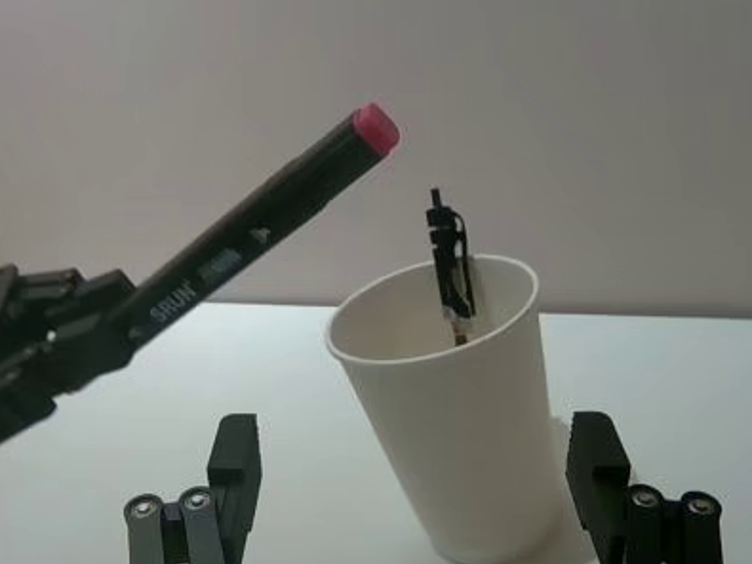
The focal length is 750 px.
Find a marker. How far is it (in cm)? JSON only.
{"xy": [294, 195], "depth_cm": 20.4}
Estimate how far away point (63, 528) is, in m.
0.437
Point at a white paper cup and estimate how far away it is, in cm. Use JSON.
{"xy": [459, 414], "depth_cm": 27.6}
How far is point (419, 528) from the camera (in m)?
0.353
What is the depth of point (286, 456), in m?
0.439
